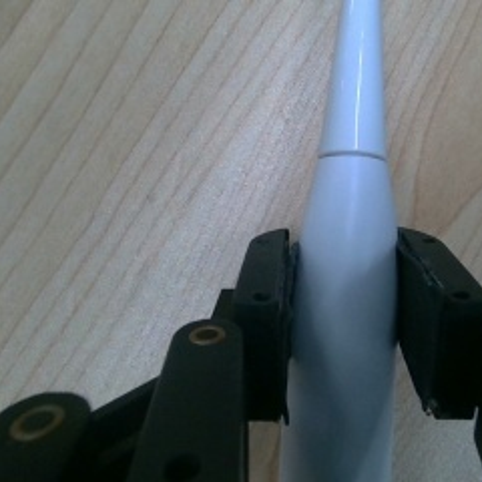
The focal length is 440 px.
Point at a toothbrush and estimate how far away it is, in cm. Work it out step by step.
Location: (344, 250)
Edges: (300, 239), (394, 243)
Apparent span = √((394 - 300)² + (243 - 239)²) = 94 px
Physical span ≈ 1.9 cm
Depth = focal length · physical span / apparent span = 440 · 1.9 / 94 = 8.9 cm
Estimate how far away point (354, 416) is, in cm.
8.4
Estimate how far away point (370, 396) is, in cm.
8.4
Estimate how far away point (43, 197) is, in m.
0.114
